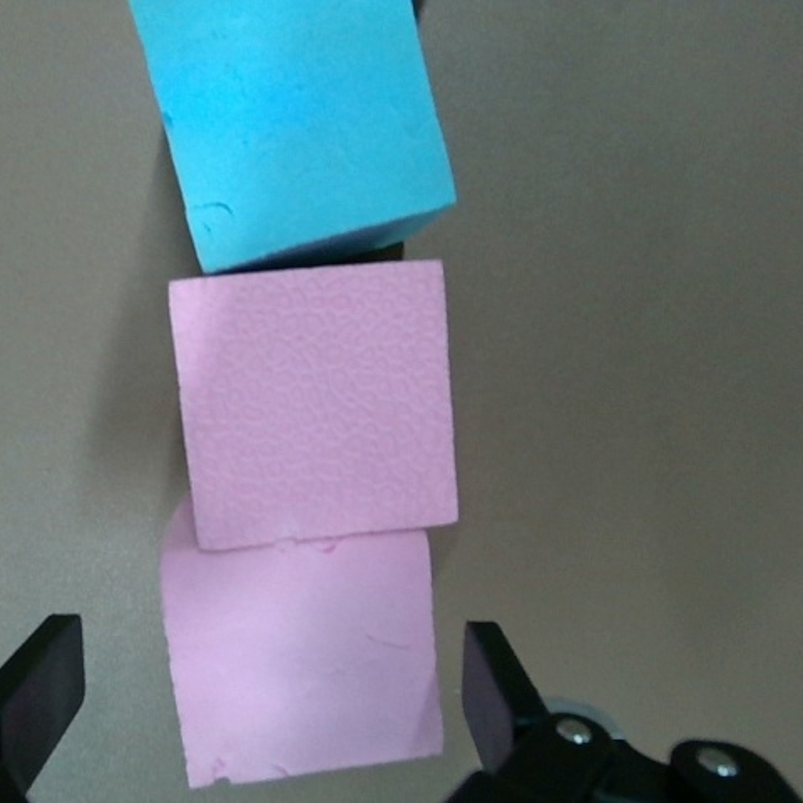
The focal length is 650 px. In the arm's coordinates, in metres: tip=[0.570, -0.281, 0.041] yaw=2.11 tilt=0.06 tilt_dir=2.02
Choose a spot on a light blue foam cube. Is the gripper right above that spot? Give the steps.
Light blue foam cube: at (301, 124)
Spot straight below the gripper: (273, 653)
Gap right in the image ≈ 0.009 m
Gap up in the image ≈ 0.125 m
Image right, in the arm's axes = (cos(yaw), sin(yaw)) = (cos(2.11), sin(2.11)) = (-0.513, 0.858)
Image up, in the arm's axes = (-sin(yaw), cos(yaw)) = (-0.858, -0.513)
Move = gap right × image right + gap up × image up = 0.009 × (-0.513, 0.858) + 0.125 × (-0.858, -0.513) = (-0.112, -0.056) m
New position = tip + move = (0.570, -0.281) + (-0.112, -0.056) = (0.458, -0.337) m
Distance to move = √((-0.112)² + (-0.056)²) = 0.125 m
Lined up (within 0.02 m)? 0.125 ≥ 0.02, so no
